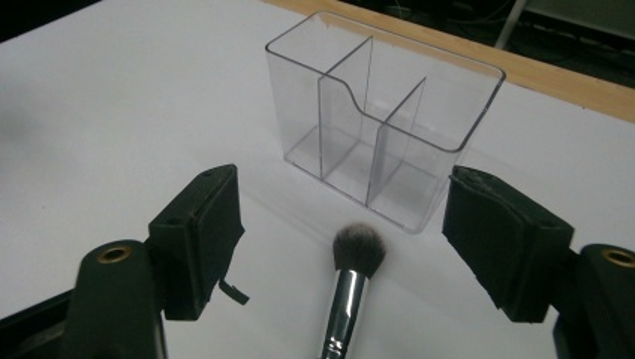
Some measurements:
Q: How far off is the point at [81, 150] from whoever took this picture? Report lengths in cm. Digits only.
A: 28.6
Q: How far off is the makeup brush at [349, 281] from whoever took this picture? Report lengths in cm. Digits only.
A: 19.2
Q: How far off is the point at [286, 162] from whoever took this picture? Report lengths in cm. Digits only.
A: 27.3
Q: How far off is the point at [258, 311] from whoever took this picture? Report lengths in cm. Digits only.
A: 20.1
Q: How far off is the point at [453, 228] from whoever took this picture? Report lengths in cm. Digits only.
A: 9.8
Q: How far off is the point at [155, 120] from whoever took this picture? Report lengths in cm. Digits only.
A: 30.8
